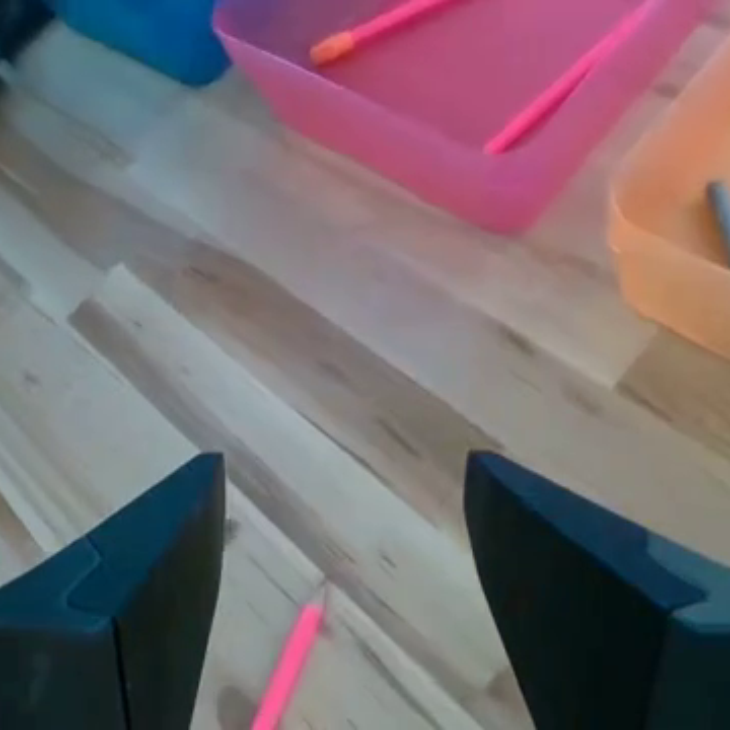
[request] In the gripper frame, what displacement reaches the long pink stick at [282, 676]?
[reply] left 0.014 metres, down 0.152 metres, forward 0.105 metres
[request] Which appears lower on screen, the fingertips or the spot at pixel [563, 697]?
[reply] the spot at pixel [563, 697]
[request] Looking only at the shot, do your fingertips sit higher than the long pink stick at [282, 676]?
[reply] yes
